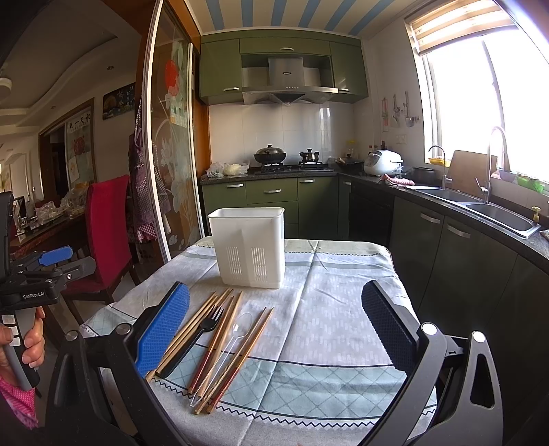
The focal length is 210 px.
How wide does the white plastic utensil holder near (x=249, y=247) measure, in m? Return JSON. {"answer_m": 0.142}
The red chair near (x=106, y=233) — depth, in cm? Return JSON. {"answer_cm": 90.2}
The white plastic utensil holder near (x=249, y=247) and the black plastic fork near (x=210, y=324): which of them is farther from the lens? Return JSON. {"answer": "white plastic utensil holder"}
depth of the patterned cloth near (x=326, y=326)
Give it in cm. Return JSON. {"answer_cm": 31.3}
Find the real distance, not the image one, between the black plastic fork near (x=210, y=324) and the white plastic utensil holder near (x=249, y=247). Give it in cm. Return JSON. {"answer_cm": 16.1}
